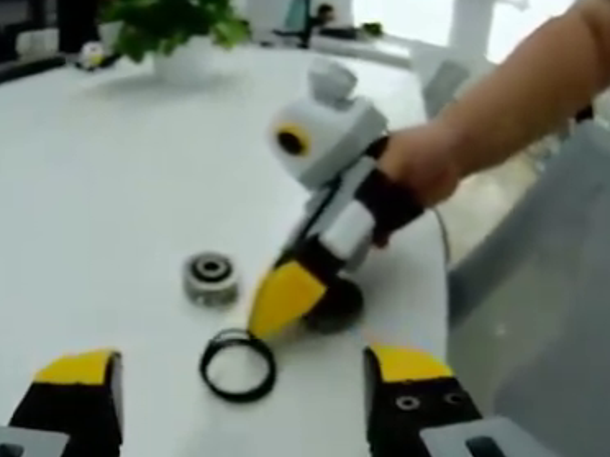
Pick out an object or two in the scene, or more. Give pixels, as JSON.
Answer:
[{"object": "rings", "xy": [238, 366]}]

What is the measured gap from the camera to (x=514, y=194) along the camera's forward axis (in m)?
2.53

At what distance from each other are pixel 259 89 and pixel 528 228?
711 mm

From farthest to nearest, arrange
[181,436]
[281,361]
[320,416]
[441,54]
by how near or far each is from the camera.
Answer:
[441,54] → [281,361] → [320,416] → [181,436]

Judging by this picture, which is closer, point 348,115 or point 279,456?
point 279,456

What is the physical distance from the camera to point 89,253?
0.25m

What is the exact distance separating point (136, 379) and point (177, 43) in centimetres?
70.5

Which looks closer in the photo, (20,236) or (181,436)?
(181,436)

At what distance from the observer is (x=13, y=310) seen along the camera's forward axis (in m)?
0.18

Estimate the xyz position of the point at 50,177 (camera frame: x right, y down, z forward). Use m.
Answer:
(-0.304, -0.056, 0.334)

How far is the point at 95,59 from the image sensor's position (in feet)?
2.79

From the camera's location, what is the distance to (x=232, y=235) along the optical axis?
311 mm

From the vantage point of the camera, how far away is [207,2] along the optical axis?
0.62 m

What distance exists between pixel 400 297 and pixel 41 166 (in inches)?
17.58

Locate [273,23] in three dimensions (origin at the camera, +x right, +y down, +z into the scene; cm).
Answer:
(-35.8, -295.8, 441.6)

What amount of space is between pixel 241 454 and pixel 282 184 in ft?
1.00

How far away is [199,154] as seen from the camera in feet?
1.45

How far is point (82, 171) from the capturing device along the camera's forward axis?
1.183 ft
